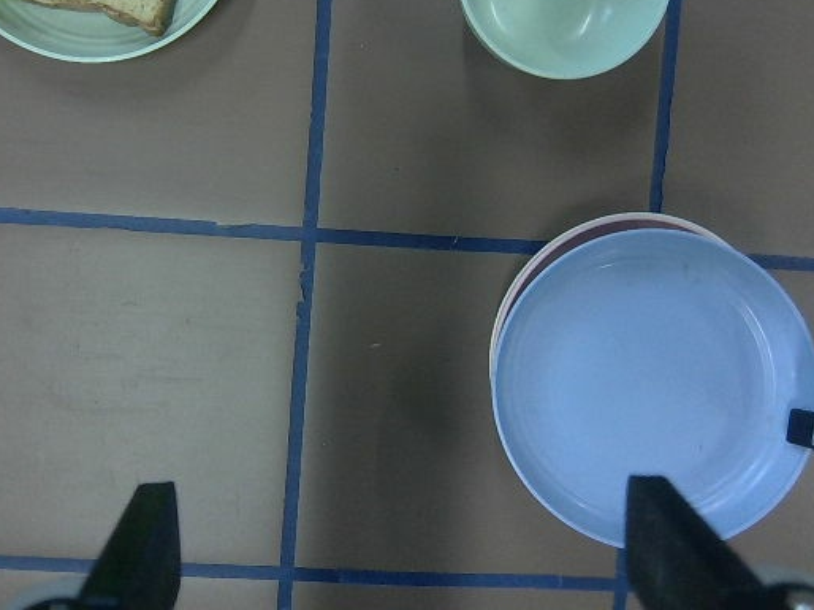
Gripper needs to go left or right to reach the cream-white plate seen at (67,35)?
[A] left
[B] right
[A]

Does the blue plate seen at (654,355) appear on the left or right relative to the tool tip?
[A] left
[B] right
[B]

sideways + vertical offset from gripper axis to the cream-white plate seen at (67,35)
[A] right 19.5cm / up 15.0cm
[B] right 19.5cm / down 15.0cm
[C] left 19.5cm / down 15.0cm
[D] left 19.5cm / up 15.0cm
[D]

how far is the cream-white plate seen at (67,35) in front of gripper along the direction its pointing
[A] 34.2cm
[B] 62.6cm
[A]

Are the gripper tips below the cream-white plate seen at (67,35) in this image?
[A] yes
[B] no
[A]

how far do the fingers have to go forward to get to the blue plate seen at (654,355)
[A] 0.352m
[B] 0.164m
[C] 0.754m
[A]

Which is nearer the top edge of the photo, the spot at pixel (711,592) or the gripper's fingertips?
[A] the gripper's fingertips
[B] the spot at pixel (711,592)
[A]

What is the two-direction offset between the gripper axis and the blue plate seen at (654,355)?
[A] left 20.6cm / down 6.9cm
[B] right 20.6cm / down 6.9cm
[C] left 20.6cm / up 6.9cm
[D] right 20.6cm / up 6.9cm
[B]

